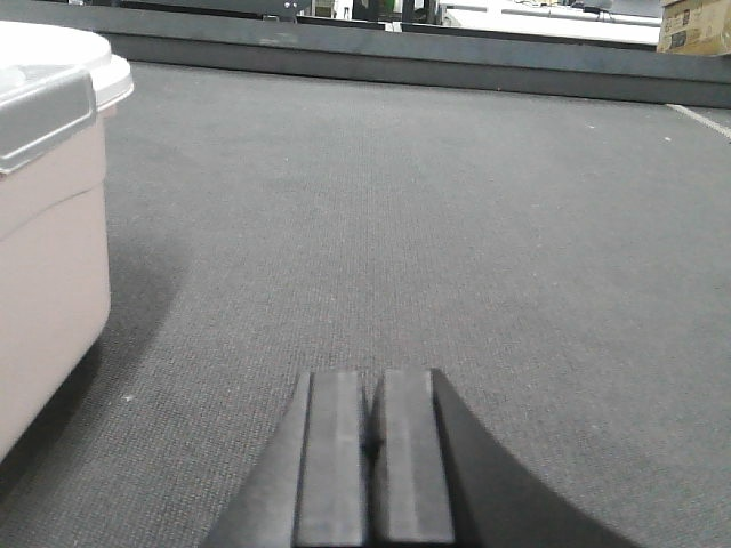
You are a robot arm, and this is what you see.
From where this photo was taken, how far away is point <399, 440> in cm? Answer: 9.3 cm.
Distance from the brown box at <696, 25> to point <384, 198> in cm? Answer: 80.6 cm.
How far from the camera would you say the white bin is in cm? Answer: 23.4 cm.
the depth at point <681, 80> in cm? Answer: 94.0 cm.
